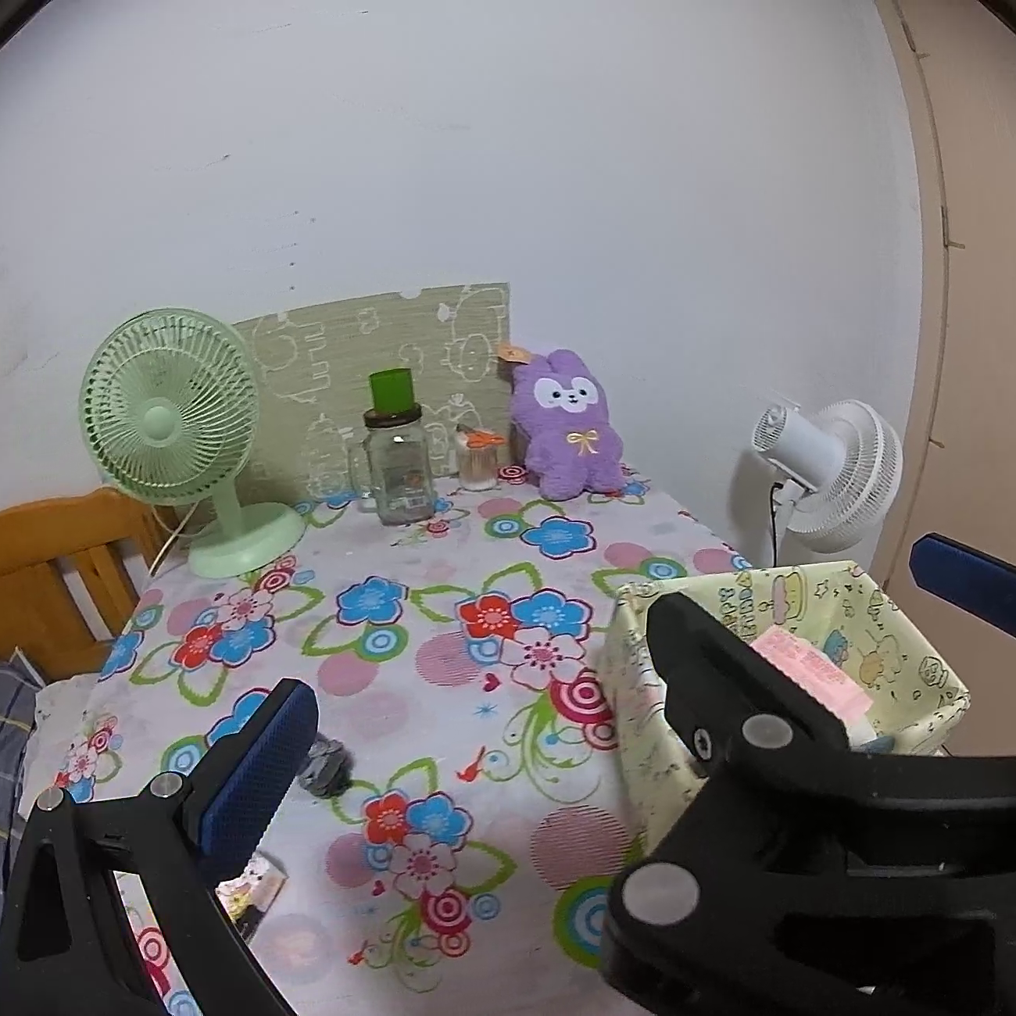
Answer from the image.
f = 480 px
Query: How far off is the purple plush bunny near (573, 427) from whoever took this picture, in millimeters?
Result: roughly 610 mm
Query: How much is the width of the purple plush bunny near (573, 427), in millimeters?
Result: roughly 137 mm
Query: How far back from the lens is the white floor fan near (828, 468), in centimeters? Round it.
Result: roughly 68 cm
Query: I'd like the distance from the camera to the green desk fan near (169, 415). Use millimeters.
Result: roughly 365 mm
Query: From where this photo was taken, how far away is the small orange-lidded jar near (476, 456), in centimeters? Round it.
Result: roughly 64 cm
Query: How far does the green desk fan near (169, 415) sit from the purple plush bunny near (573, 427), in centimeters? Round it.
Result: roughly 48 cm
